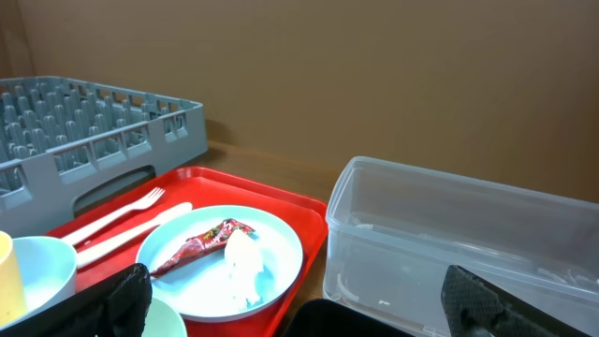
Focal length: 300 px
Prompt: Which one, the bowl at x=47, y=256 or the blue plate at x=192, y=288, is farther from the gripper's fingertips?
Response: bowl

Prompt: which way should the gripper go, right or left, to give the red wrapper more room?
Response: right

Prompt: Is it true that advancing the gripper 100 millimetres would make its fingertips overshoot the red wrapper? True or false?
Response: False

